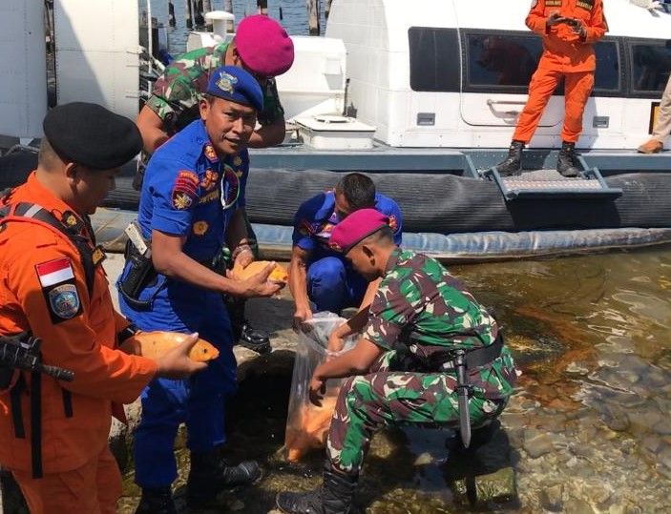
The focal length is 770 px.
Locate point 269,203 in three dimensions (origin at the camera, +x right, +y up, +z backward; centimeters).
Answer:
(-54, 43, -624)

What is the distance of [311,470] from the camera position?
3.58m

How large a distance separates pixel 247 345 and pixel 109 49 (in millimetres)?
3173

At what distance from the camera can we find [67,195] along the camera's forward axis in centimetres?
205

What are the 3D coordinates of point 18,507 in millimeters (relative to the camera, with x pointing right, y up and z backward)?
(-1204, -954, -2916)

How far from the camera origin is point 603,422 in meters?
4.09

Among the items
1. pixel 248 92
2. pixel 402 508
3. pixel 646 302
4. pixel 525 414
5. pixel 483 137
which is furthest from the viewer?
pixel 483 137

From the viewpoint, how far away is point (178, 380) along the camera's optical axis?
9.13 feet

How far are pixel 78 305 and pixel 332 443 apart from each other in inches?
58.2

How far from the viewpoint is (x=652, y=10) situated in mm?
7469

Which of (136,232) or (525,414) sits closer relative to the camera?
(136,232)

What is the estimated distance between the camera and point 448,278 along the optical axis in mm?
3127

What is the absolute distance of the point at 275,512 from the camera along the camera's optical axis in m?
3.28

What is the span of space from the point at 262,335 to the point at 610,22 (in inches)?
195

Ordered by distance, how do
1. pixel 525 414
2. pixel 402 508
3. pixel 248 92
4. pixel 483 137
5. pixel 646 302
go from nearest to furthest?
pixel 248 92 → pixel 402 508 → pixel 525 414 → pixel 646 302 → pixel 483 137

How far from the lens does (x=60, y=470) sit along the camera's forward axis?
2.08 metres

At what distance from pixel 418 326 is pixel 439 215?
3.49 m

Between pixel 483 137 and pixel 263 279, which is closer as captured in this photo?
pixel 263 279

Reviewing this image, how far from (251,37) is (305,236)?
1.22 metres

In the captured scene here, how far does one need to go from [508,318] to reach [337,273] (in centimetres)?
179

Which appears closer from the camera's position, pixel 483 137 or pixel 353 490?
pixel 353 490

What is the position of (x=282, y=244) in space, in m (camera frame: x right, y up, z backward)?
(-0.43, 0.10, -6.23)

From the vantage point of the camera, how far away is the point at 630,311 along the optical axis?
5617 mm
